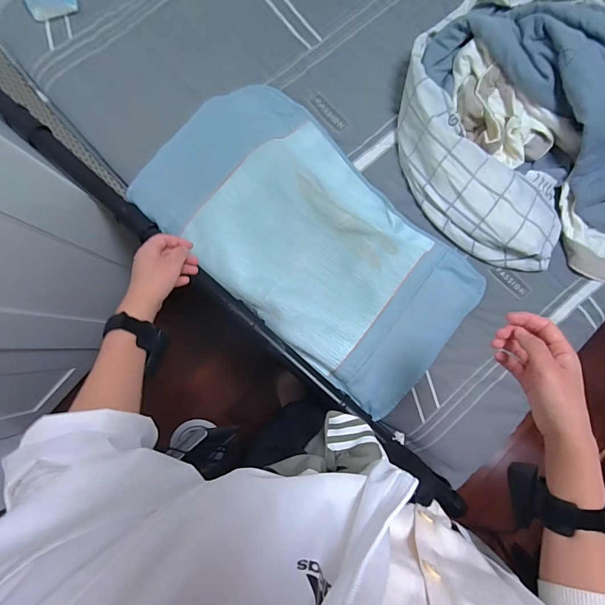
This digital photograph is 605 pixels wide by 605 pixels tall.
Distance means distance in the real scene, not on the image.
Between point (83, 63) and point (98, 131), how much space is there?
6.05 inches

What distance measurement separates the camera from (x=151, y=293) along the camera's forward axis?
51.0 cm

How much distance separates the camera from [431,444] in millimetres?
807

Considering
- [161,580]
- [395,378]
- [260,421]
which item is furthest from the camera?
[260,421]

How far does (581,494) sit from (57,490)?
47.6 centimetres

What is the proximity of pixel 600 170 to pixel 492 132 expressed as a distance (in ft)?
0.80

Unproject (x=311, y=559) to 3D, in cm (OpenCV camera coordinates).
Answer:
(0.7, 15.8, 21.9)

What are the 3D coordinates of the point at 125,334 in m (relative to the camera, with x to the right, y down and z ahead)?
(-0.201, 0.041, 0.460)

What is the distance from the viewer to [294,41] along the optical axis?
946 millimetres

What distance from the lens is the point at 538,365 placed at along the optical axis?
391 mm

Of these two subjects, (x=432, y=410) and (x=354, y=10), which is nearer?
(x=432, y=410)

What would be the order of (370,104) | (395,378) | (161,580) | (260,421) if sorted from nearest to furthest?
(161,580), (395,378), (370,104), (260,421)

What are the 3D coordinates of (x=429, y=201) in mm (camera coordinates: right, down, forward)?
(285, -217, 854)

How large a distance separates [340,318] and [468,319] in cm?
30.3

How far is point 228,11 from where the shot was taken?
0.97 meters

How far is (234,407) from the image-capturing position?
1565 mm

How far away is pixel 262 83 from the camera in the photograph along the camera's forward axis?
0.94m

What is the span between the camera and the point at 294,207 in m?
0.80

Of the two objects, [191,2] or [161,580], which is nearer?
[161,580]

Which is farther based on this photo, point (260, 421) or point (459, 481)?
point (260, 421)

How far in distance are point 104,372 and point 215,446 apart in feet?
2.36

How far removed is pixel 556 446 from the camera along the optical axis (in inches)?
14.86

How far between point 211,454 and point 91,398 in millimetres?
717
